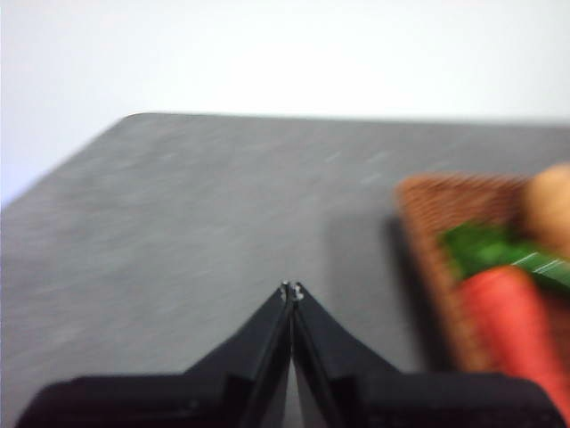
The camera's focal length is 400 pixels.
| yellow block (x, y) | Yellow block not visible. |
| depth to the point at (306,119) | 0.76 meters. |
